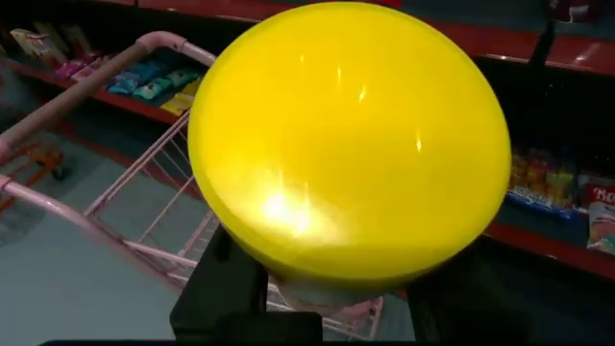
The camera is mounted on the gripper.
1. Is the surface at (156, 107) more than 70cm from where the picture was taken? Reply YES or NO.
YES
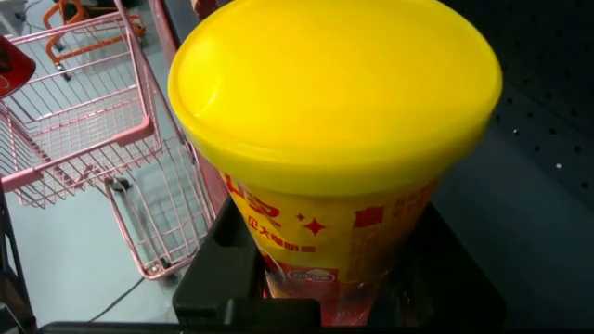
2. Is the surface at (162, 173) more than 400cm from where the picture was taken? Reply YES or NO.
NO
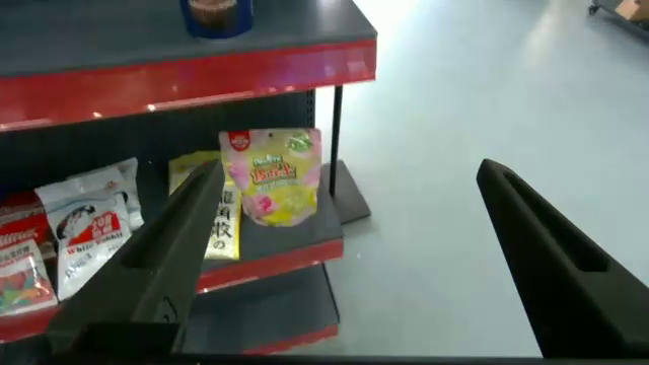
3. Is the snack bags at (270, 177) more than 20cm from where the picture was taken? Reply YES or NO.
YES
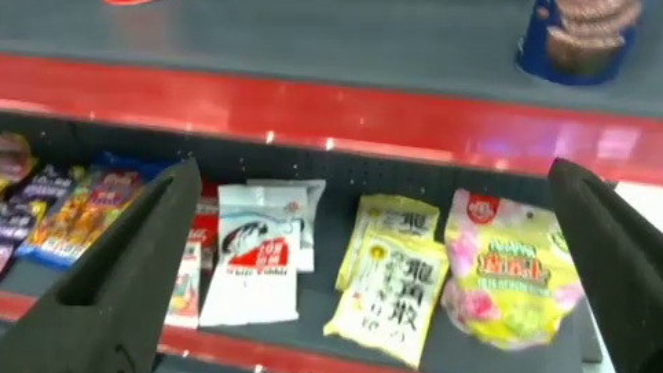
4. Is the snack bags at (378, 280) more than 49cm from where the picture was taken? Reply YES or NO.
YES
